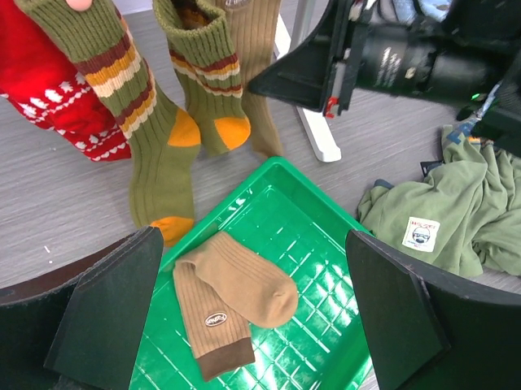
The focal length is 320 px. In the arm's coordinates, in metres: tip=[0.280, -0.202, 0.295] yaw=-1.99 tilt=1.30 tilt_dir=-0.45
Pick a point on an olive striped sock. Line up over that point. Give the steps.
Olive striped sock: at (93, 36)
Spot straight below the gripper: (233, 299)
Offset right in the image ≈ -0.102 m
Offset up in the image ≈ 0.132 m
Image right, in the arm's axes = (cos(yaw), sin(yaw)) = (cos(-1.99), sin(-1.99)) = (-0.407, -0.913)
Image up, in the arm's axes = (-sin(yaw), cos(yaw)) = (0.913, -0.407)
Move = offset right × image right + offset up × image up = -0.102 × (-0.407, -0.913) + 0.132 × (0.913, -0.407) = (0.162, 0.039) m
Goal = tip + move = (0.280, -0.202) + (0.162, 0.039) = (0.442, -0.163) m
Distance to move = √(0.162² + 0.039²) = 0.167 m
Already lined up (within 0.02 m)? 0.167 ≥ 0.02, so no
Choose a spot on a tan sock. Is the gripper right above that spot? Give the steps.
Tan sock: at (247, 280)
Spot straight below the gripper: (233, 299)
Offset right in the image ≈ 0.017 m
Offset up in the image ≈ 0.024 m
Image right, in the arm's axes = (cos(yaw), sin(yaw)) = (cos(-1.99), sin(-1.99)) = (-0.407, -0.913)
Image up, in the arm's axes = (-sin(yaw), cos(yaw)) = (0.913, -0.407)
Move = offset right × image right + offset up × image up = 0.017 × (-0.407, -0.913) + 0.024 × (0.913, -0.407) = (0.015, -0.025) m
Goal = tip + move = (0.280, -0.202) + (0.015, -0.025) = (0.295, -0.227) m
Distance to move = √(0.015² + (-0.025)²) = 0.029 m
Lined up (within 0.02 m)? 0.029 ≥ 0.02, so no
